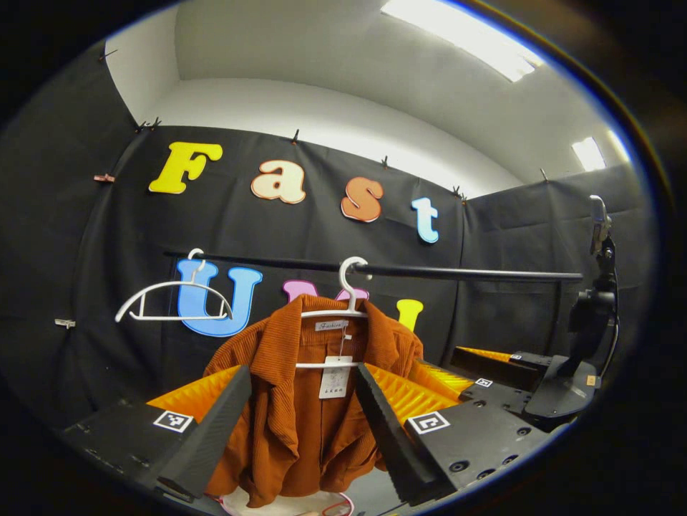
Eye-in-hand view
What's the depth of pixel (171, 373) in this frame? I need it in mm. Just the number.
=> 592
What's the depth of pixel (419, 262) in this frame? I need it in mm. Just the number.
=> 1029
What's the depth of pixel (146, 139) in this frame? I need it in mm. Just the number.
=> 701
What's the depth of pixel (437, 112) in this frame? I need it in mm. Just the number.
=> 1668
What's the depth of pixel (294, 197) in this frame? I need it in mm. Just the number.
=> 922
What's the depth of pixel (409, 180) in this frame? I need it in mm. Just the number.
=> 1180
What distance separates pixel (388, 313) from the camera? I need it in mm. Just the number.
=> 940
